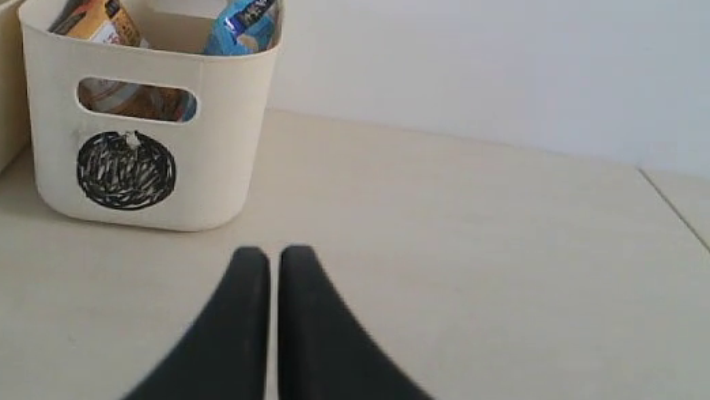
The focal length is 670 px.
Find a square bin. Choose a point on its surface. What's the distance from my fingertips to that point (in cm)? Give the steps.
Where the fingertips would meet: pixel (279, 291), depth ≈ 12.0 cm
Square bin: pixel (105, 168), depth ≈ 45.6 cm
Ahead = object depth - fingertip depth = 45.6 - 12.0 = 33.6 cm
Right of the fingertips ≈ -12.0 cm
Down from the fingertips ≈ 0.5 cm
Total distance = sqrt(ahead^2 + right^2 + down^2) = sqrt(33.6^2 + (-12.0)^2 + 0.5^2) = 35.7 cm
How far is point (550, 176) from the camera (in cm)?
65.3
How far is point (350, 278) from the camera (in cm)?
46.6
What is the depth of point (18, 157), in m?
0.550
